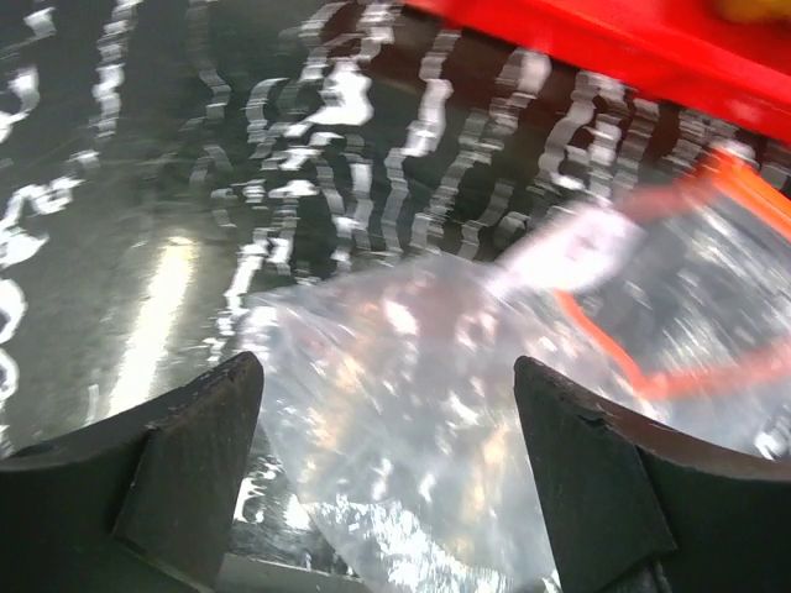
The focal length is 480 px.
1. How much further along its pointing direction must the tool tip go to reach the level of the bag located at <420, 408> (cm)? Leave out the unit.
7.2
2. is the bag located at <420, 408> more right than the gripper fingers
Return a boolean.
true
